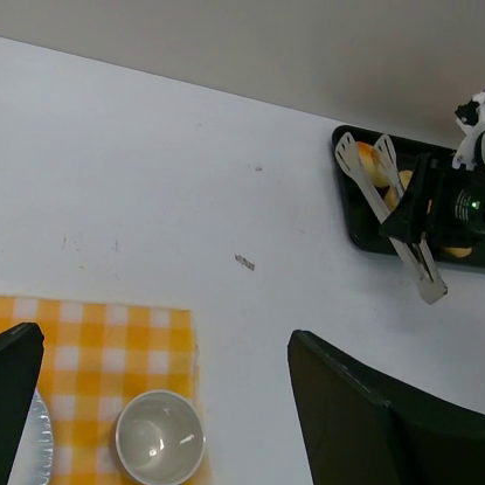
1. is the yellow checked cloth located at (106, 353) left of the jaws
Yes.
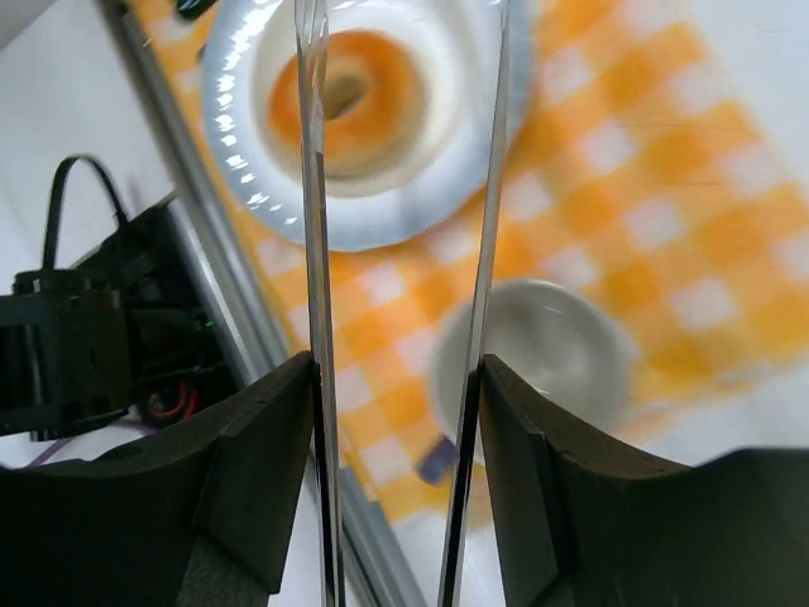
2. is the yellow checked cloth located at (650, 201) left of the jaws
No.
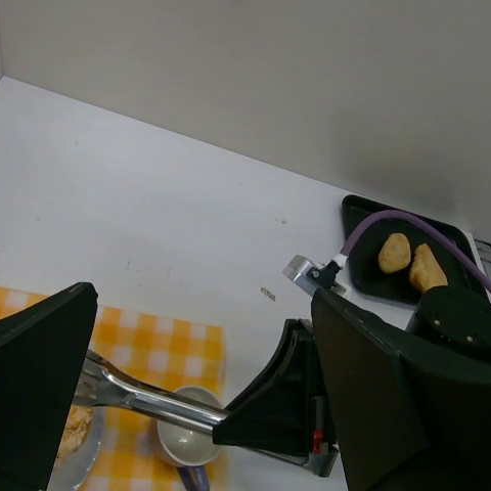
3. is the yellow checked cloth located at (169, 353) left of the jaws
Yes.
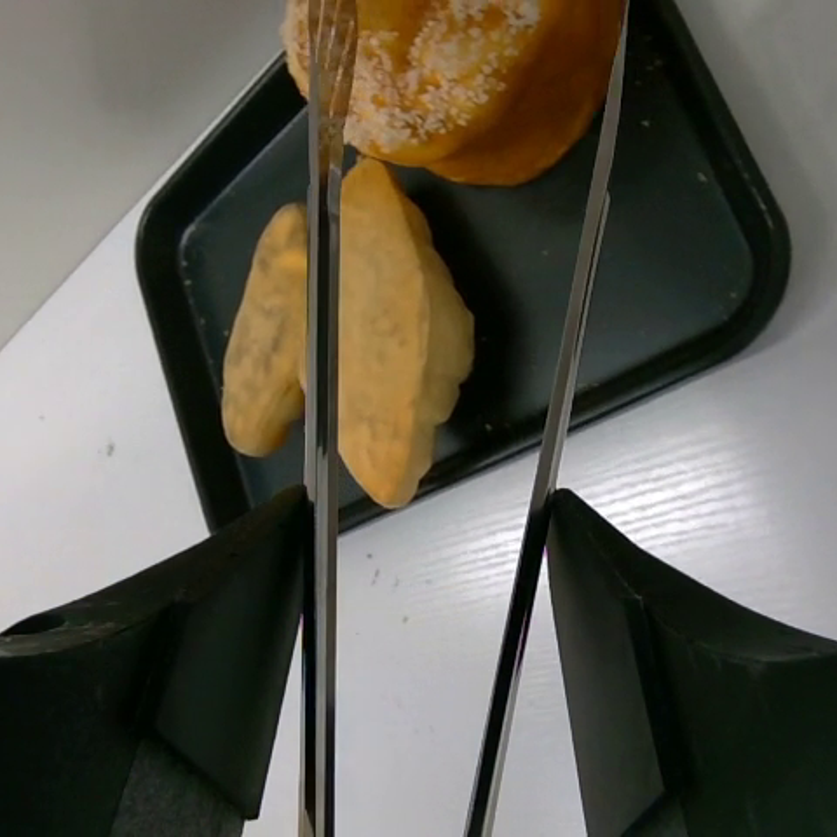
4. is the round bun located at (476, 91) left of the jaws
No.
